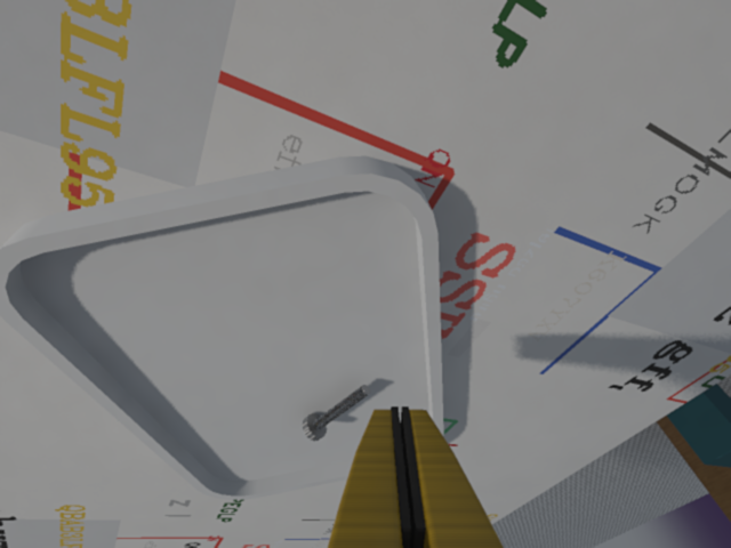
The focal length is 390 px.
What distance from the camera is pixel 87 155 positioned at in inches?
3.96

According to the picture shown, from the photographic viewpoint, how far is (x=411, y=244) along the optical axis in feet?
0.425

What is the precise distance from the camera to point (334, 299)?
0.141m

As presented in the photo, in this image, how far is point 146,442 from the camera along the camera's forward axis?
0.558 ft

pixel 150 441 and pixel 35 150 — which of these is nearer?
pixel 35 150

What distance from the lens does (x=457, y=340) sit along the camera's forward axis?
6.75 inches

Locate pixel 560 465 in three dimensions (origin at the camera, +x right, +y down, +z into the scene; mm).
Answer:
(139, 137, 282)

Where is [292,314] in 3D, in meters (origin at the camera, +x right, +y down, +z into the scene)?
(-0.026, 0.015, 0.143)

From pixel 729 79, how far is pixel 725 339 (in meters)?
0.150

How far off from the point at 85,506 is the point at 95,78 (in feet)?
0.795

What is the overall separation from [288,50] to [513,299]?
0.394ft

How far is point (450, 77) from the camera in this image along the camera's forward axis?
0.100 meters

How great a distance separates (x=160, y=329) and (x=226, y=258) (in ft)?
0.134

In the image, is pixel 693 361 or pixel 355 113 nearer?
pixel 355 113

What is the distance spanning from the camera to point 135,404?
0.162 metres

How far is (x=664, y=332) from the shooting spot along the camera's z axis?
18.9cm
